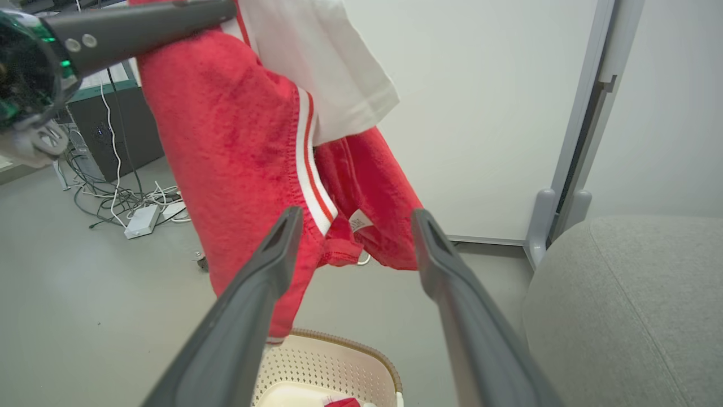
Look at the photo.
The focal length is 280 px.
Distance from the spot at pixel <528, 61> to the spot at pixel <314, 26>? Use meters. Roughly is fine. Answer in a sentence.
That's roughly 0.59 m.
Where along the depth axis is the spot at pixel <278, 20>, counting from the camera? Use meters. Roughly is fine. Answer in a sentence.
I'd say 0.14 m.
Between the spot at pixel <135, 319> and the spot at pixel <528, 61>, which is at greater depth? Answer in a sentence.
That would be the spot at pixel <135, 319>.
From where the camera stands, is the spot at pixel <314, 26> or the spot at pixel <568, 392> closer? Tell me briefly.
the spot at pixel <314, 26>
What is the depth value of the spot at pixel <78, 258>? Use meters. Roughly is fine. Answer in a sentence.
It's 0.98 m away.
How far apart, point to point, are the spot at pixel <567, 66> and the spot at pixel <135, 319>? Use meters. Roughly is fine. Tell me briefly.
Estimated: 1.20 m.
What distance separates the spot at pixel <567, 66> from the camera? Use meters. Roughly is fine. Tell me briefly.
0.54 m, roughly.
